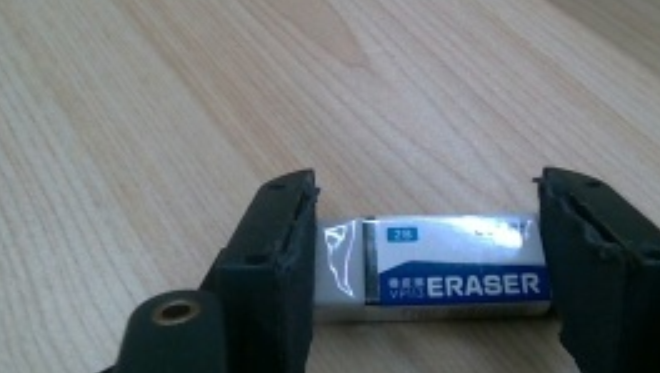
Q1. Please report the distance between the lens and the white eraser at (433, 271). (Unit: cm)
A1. Roughly 8.4 cm

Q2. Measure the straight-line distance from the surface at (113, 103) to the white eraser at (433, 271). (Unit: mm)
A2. Roughly 94 mm

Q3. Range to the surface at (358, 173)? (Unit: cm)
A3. Roughly 12.3 cm

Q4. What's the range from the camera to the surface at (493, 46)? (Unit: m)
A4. Roughly 0.139 m

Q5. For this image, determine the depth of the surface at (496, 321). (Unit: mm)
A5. Roughly 91 mm

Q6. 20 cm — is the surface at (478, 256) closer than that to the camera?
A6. Yes

